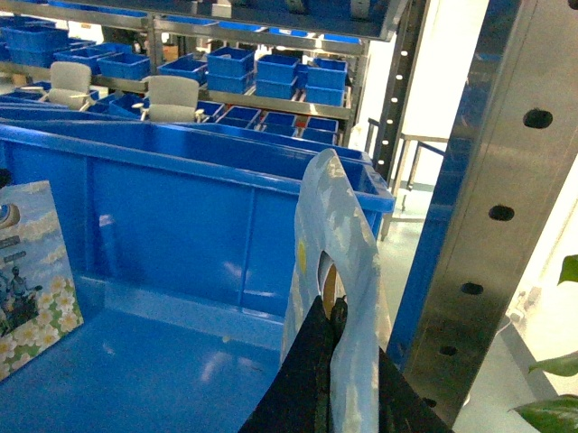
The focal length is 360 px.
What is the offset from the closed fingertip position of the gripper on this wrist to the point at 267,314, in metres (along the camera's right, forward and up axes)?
(-0.042, 0.313, -0.080)

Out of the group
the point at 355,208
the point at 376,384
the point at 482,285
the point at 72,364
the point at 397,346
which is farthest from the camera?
the point at 72,364

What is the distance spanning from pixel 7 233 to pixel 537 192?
386 millimetres

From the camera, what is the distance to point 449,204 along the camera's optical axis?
0.21 metres

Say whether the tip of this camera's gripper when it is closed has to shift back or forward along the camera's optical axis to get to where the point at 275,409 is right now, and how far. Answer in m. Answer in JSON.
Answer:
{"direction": "back", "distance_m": 0.039}

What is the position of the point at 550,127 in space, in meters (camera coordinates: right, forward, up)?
(0.122, 0.174, 0.047)

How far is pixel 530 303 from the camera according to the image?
1.50m

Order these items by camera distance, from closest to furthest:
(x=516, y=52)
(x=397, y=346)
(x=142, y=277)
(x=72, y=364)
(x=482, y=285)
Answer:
(x=516, y=52) < (x=482, y=285) < (x=397, y=346) < (x=72, y=364) < (x=142, y=277)

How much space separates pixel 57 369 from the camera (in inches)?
12.89

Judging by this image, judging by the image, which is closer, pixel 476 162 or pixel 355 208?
pixel 355 208

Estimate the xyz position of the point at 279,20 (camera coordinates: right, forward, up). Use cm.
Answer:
(-4.0, 85.4, 48.5)

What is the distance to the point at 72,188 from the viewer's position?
1.333ft

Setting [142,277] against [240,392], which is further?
[142,277]

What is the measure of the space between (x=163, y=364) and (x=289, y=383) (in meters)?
0.34

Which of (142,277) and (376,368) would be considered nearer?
(376,368)

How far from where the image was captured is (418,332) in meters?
0.23

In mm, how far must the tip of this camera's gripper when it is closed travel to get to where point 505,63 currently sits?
148

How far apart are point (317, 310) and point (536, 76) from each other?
6.35 inches

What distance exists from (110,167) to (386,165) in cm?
61.3

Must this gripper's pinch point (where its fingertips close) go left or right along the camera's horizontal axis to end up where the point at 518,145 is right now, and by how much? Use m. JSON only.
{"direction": "right", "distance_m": 0.101}

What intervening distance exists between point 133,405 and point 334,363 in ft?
0.99

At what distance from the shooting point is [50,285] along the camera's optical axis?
0.34 meters

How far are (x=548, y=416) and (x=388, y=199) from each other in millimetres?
863

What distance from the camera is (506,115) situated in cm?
17.6

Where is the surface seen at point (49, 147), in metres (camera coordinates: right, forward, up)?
(-0.267, 0.389, 0.084)

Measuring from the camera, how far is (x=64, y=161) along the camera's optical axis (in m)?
0.40

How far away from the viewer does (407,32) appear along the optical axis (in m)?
0.75
